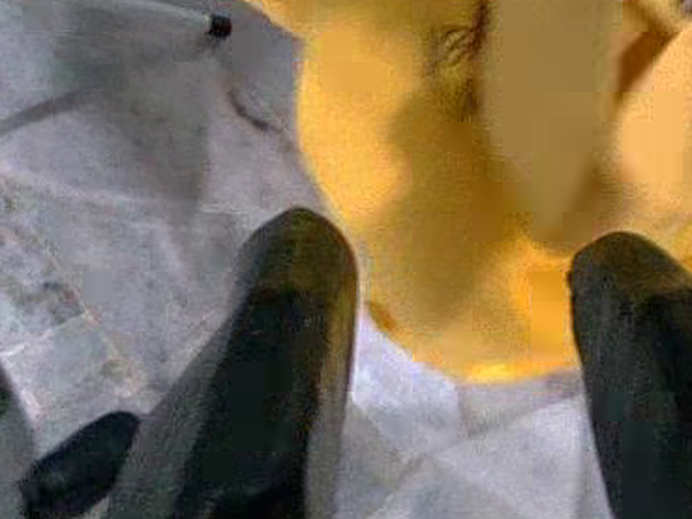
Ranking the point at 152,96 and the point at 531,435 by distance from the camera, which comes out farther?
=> the point at 152,96
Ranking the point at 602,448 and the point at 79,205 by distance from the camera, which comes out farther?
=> the point at 79,205
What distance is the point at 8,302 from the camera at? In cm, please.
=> roughly 83.5 centimetres
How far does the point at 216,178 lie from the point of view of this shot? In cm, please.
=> roughly 90.6 centimetres
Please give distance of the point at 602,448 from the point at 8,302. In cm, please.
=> roughly 84.2 centimetres
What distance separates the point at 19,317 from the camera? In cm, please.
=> roughly 82.9 centimetres
